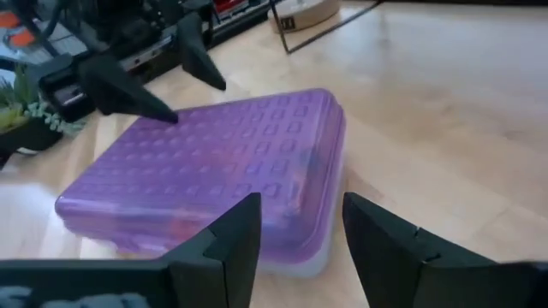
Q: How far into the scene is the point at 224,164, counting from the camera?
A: About 6.7 inches from the camera.
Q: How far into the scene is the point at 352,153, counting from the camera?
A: About 9.2 inches from the camera.
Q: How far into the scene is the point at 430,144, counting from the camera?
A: About 8.4 inches from the camera.
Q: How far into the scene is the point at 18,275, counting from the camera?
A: About 1.4 inches from the camera.
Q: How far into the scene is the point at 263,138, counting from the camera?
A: About 7.0 inches from the camera.
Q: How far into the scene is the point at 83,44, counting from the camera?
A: About 10.0 inches from the camera.
